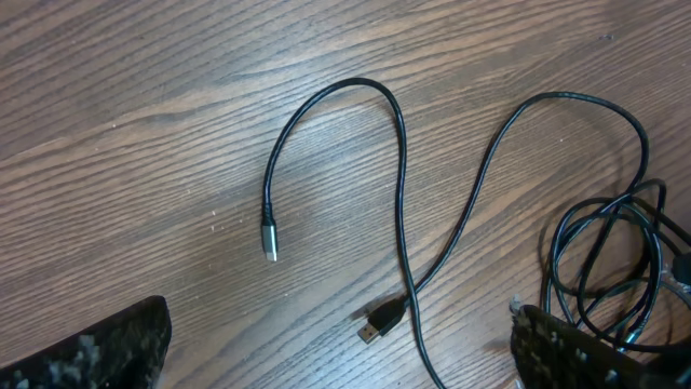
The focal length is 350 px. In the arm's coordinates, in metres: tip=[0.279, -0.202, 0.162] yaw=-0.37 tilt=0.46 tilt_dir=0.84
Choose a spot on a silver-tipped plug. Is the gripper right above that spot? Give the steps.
Silver-tipped plug: pixel (270, 241)
Where the gripper would land: (305, 233)
Offset right in the image ≈ -0.026 m
Offset up in the image ≈ -0.005 m
Image right, in the arm's axes = (cos(yaw), sin(yaw)) = (cos(-0.37), sin(-0.37)) = (0.932, -0.362)
Image up, in the arm's axes = (-sin(yaw), cos(yaw)) = (0.362, 0.932)
Move = offset right × image right + offset up × image up = -0.026 × (0.932, -0.362) + (-0.005) × (0.362, 0.932) = (-0.026, 0.005) m
New position = tip + move = (0.279, -0.202) + (-0.026, 0.005) = (0.253, -0.197) m
Distance to move = √((-0.026)² + 0.005²) = 0.026 m
Lined up (within 0.02 m)? 0.026 ≥ 0.02, so no
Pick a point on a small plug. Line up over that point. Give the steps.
Small plug: pixel (384, 317)
Where the gripper would land: (305, 233)
Offset right in the image ≈ 0.062 m
Offset up in the image ≈ -0.066 m
Image right, in the arm's axes = (cos(yaw), sin(yaw)) = (cos(-0.37), sin(-0.37)) = (0.932, -0.362)
Image up, in the arm's axes = (-sin(yaw), cos(yaw)) = (0.362, 0.932)
Move = offset right × image right + offset up × image up = 0.062 × (0.932, -0.362) + (-0.066) × (0.362, 0.932) = (0.034, -0.084) m
New position = tip + move = (0.279, -0.202) + (0.034, -0.084) = (0.313, -0.286) m
Distance to move = √(0.034² + (-0.084)²) = 0.091 m
Lined up before moving (within 0.02 m)? 0.091 ≥ 0.02, so no
